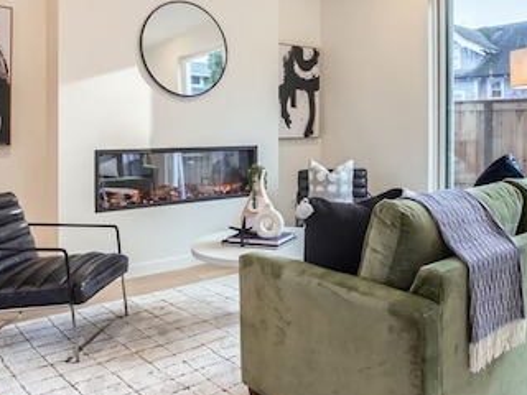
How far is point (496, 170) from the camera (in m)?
2.547
